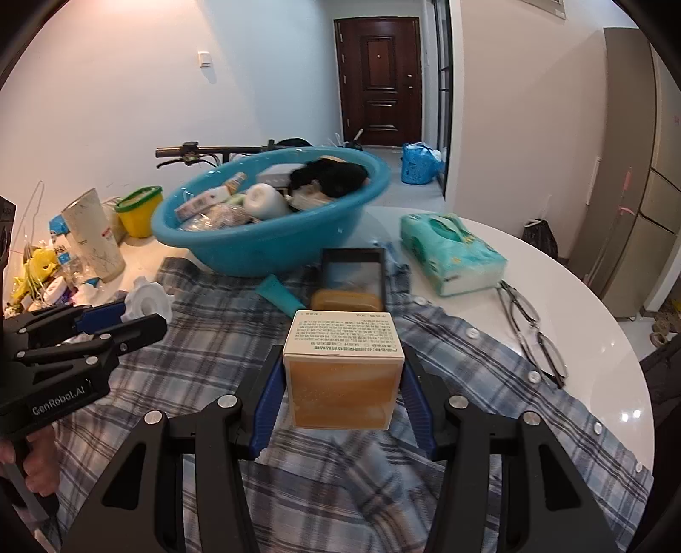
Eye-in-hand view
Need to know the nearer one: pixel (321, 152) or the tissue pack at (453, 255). the tissue pack at (453, 255)
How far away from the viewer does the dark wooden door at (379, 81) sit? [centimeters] 286.9 cm
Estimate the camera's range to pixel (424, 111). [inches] 114.9 in
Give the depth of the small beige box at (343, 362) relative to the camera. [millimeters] 103 mm
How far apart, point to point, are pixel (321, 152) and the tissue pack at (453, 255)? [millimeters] 322 mm
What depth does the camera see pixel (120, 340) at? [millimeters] 108 mm
